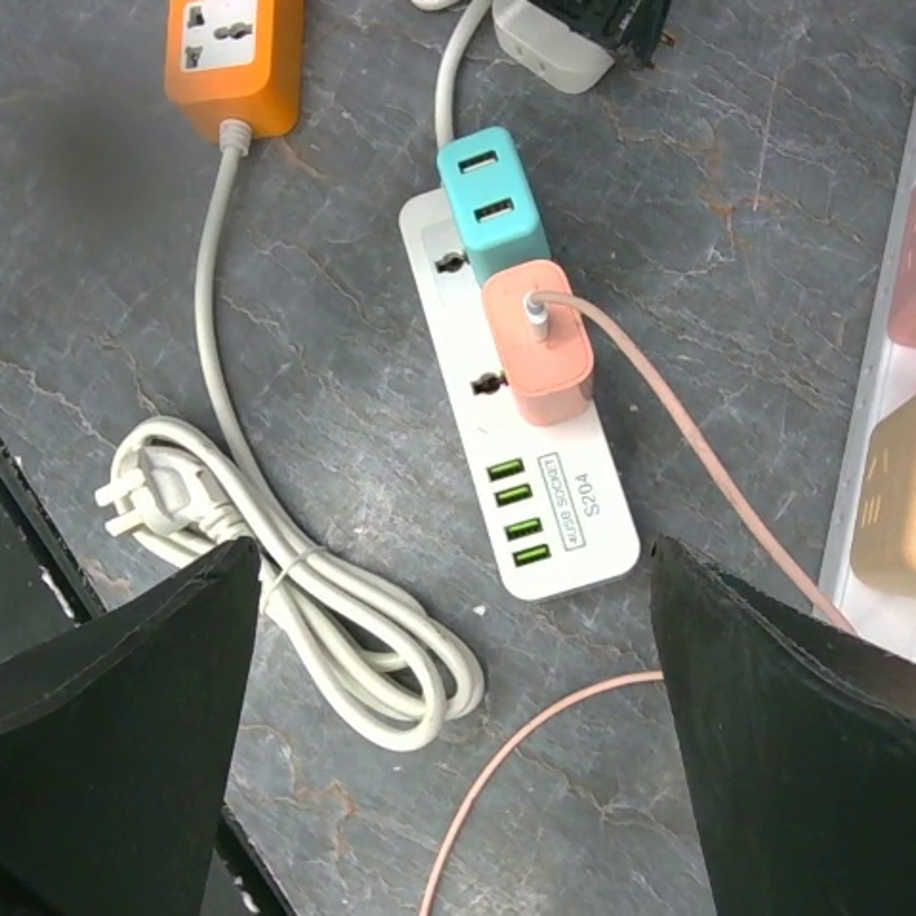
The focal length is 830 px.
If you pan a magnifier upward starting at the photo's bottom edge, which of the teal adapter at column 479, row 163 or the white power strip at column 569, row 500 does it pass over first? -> The white power strip.
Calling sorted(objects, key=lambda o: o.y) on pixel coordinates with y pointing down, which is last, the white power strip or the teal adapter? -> The white power strip.
